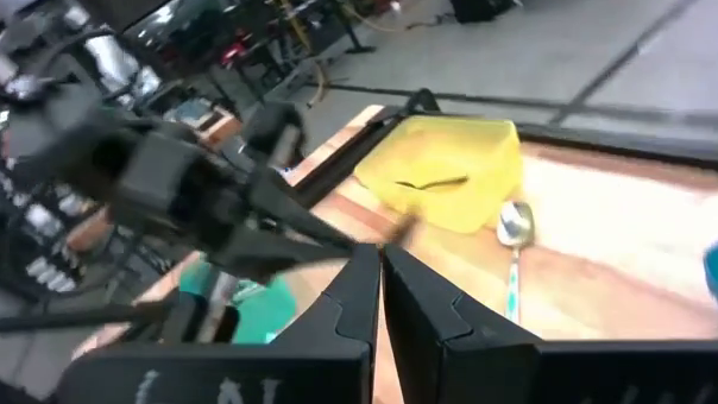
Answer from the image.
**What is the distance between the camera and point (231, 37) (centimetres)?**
364.6 cm

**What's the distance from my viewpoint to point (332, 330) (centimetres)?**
6.1 cm

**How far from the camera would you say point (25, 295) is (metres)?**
1.519 m

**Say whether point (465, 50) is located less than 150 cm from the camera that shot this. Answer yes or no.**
no

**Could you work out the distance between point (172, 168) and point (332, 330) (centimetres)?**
19.6 cm

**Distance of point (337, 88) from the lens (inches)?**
155.4 in

